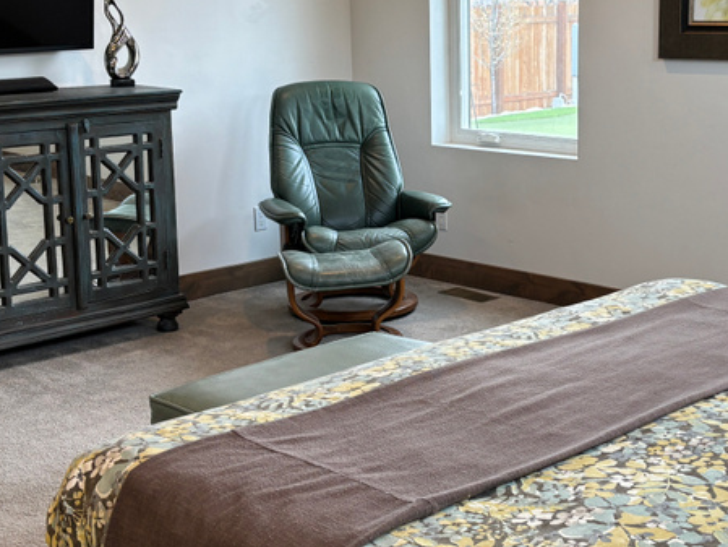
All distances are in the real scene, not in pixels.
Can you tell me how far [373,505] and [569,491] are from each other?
12.4 inches

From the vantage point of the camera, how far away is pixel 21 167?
457 centimetres

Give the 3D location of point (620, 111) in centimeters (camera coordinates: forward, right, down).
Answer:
(497, 107, -67)

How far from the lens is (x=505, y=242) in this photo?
5599 millimetres

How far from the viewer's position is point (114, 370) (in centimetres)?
461

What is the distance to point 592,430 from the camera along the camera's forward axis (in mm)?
2165

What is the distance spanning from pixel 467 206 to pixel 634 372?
3.31 metres

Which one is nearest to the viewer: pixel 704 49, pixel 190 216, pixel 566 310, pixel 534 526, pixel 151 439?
pixel 534 526

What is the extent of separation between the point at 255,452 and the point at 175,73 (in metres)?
3.63

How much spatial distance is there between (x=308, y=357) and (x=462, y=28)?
9.71 feet

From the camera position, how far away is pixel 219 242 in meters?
5.78

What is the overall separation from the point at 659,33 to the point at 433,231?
1.22 metres

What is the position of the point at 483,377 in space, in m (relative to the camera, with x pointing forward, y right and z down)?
(2.47, 0.24, 0.21)

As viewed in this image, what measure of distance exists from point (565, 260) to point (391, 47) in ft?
4.65

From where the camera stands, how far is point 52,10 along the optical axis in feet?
16.2

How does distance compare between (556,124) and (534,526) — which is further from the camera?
(556,124)

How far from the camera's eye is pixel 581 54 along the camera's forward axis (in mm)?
5077

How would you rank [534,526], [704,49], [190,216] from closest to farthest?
1. [534,526]
2. [704,49]
3. [190,216]

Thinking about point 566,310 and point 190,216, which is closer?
point 566,310

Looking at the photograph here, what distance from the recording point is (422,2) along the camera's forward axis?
572 cm

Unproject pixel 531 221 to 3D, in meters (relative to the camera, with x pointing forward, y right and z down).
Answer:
(5.47, 0.76, -0.24)

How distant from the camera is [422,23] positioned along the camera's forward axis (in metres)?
5.74

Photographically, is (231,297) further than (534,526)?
Yes
